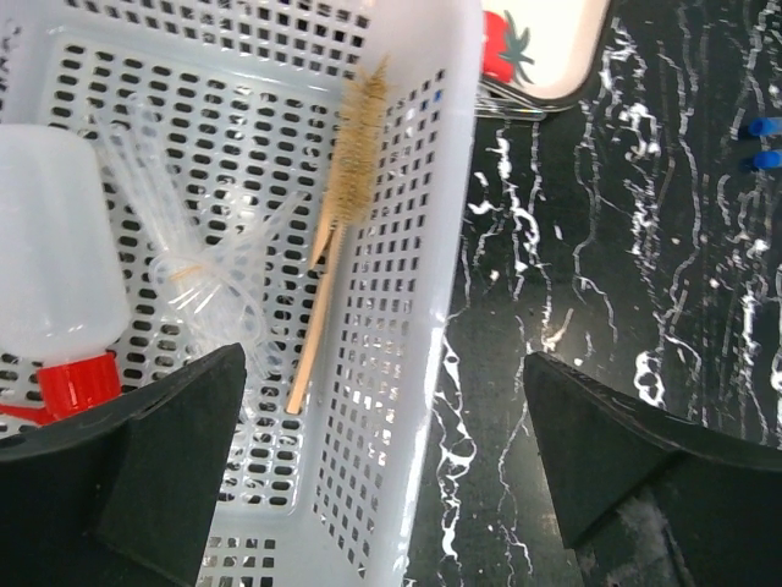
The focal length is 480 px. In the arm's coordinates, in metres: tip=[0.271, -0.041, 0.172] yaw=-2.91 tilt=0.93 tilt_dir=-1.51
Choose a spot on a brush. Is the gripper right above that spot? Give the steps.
Brush: pixel (357, 149)
Spot straight below the gripper: (334, 340)
Gap right in the picture ≈ 0.008 m
Gap up in the picture ≈ 0.111 m
Picture right, in the arm's axes = (cos(yaw), sin(yaw)) = (cos(-2.91), sin(-2.91)) = (-0.973, -0.230)
Picture up, in the arm's axes = (-sin(yaw), cos(yaw)) = (0.230, -0.973)
Move = gap right * picture right + gap up * picture up = 0.008 * (-0.973, -0.230) + 0.111 * (0.230, -0.973) = (0.018, -0.110) m
New position = tip + move = (0.271, -0.041) + (0.018, -0.110) = (0.289, -0.151) m
Length of the move = sqrt(0.018^2 + (-0.110)^2) = 0.111 m
Lined up (within 0.02 m)? 0.111 >= 0.02, so no
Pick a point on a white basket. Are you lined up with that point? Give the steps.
White basket: pixel (242, 76)
Spot straight below the gripper: (334, 340)
Gap right in the picture ≈ -0.059 m
Gap up in the picture ≈ 0.163 m
Picture right, in the arm's axes = (cos(yaw), sin(yaw)) = (cos(-2.91), sin(-2.91)) = (-0.973, -0.230)
Picture up, in the arm's axes = (-sin(yaw), cos(yaw)) = (0.230, -0.973)
Move = gap right * picture right + gap up * picture up = -0.059 * (-0.973, -0.230) + 0.163 * (0.230, -0.973) = (0.095, -0.145) m
New position = tip + move = (0.271, -0.041) + (0.095, -0.145) = (0.366, -0.186) m
Length of the move = sqrt(0.095^2 + (-0.145)^2) = 0.173 m
Lined up (within 0.02 m)? 0.173 >= 0.02, so no
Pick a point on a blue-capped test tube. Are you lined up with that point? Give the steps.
Blue-capped test tube: pixel (761, 127)
Spot straight below the gripper: (334, 340)
Gap right in the picture ≈ 0.339 m
Gap up in the picture ≈ 0.170 m
Picture right, in the arm's axes = (cos(yaw), sin(yaw)) = (cos(-2.91), sin(-2.91)) = (-0.973, -0.230)
Picture up, in the arm's axes = (-sin(yaw), cos(yaw)) = (0.230, -0.973)
Move = gap right * picture right + gap up * picture up = 0.339 * (-0.973, -0.230) + 0.170 * (0.230, -0.973) = (-0.291, -0.243) m
New position = tip + move = (0.271, -0.041) + (-0.291, -0.243) = (-0.020, -0.284) m
Length of the move = sqrt((-0.291)^2 + (-0.243)^2) = 0.379 m
Lined up (within 0.02 m)? 0.379 >= 0.02, so no
